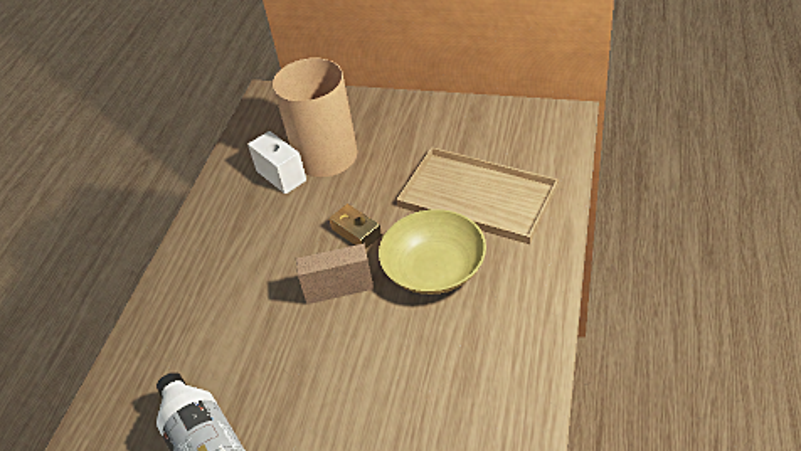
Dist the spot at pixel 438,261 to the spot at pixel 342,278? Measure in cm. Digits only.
13.4
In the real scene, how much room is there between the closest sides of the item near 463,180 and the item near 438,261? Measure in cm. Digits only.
2.1
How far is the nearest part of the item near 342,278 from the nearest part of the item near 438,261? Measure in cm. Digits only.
1.5
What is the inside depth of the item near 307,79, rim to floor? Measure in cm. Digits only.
14.5
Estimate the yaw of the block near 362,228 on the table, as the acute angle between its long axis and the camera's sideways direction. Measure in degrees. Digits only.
44
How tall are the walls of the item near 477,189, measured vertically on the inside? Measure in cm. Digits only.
1.3
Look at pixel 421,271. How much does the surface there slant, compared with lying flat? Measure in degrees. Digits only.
1
